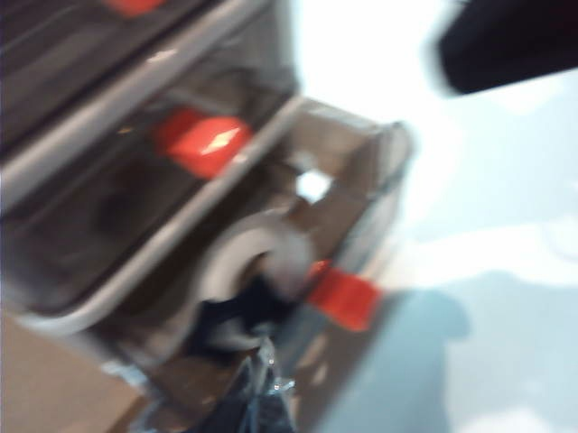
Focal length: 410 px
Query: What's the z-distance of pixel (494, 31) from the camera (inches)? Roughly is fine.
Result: 3 inches
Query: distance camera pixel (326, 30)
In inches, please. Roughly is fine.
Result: 18 inches
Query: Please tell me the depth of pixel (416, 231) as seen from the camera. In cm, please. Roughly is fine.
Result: 29 centimeters
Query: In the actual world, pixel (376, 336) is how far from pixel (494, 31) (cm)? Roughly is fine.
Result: 21 centimeters
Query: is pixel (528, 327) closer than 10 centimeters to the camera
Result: No
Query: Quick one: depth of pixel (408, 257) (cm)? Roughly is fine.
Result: 28 centimeters
